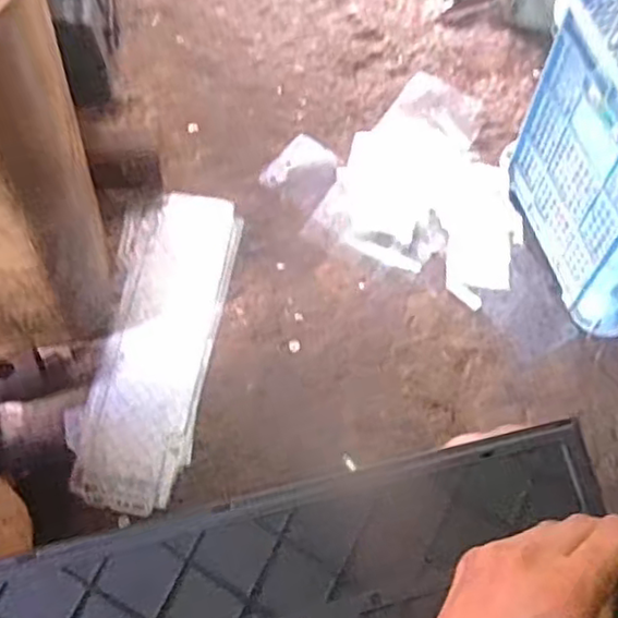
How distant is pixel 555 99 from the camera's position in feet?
3.088

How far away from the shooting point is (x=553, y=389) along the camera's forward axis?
0.941 meters

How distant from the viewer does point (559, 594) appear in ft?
0.952

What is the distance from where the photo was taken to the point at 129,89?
1151 millimetres

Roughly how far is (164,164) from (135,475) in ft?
1.571

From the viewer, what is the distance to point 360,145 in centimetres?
113.5

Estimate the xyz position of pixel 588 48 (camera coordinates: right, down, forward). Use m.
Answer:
(0.315, -0.286, 0.840)

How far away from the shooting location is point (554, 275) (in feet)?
3.381

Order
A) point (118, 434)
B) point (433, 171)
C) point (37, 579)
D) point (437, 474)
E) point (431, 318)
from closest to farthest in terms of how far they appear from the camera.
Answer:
point (37, 579) → point (437, 474) → point (118, 434) → point (431, 318) → point (433, 171)

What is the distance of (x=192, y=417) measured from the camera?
907 mm

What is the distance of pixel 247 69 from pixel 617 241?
64.6cm

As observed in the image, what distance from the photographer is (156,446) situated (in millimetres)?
881

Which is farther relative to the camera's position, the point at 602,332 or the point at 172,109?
the point at 172,109

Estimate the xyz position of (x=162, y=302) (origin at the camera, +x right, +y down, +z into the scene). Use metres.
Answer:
(-0.202, -0.003, 0.985)

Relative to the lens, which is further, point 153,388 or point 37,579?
point 153,388

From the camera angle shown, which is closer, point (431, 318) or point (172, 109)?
point (431, 318)

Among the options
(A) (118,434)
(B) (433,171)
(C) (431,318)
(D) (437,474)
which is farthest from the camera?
(B) (433,171)

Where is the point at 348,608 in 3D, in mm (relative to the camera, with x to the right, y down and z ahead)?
(22, 168, 374)

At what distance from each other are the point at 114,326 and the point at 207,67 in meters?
0.475

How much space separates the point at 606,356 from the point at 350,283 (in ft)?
1.205

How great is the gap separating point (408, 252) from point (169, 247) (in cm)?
34.4

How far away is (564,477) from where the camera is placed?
413 millimetres

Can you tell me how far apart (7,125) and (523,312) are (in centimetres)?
70.1
